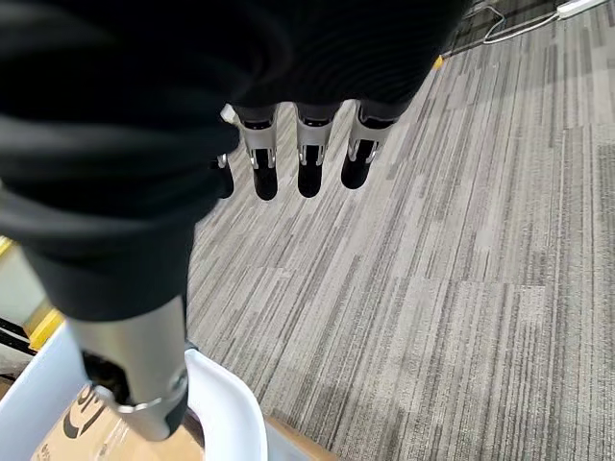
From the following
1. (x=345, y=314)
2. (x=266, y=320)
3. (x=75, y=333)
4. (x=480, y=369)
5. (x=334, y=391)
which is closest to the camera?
(x=75, y=333)

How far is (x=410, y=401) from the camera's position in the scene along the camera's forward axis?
0.503 meters

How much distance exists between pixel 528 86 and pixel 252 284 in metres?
0.949

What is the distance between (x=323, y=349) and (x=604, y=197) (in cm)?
59.6

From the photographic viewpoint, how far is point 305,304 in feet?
2.529

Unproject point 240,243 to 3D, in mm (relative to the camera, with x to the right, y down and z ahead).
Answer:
(-194, -6, 1121)

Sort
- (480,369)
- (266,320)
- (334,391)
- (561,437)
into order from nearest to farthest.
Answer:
(561,437), (480,369), (334,391), (266,320)

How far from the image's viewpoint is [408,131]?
967 mm

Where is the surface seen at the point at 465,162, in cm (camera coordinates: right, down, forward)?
(43.9, -21.0, 77.5)

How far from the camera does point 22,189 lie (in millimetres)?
45

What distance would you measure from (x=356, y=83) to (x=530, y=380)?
21.53 inches

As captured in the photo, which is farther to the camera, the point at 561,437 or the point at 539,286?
the point at 539,286

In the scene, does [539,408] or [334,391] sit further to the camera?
[334,391]

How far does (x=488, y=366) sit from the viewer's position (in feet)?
1.568

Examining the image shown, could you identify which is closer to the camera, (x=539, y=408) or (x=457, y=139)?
(x=539, y=408)

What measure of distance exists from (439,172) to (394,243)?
0.799ft

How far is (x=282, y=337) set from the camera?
0.746m

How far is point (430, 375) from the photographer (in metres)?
0.512

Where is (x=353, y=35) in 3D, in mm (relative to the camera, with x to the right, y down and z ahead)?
(12, -43, 62)

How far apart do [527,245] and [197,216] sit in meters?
0.678

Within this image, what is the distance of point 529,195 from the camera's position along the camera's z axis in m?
0.625

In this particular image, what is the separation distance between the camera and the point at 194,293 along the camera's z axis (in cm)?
109.0

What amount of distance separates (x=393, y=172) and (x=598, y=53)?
1.905 feet
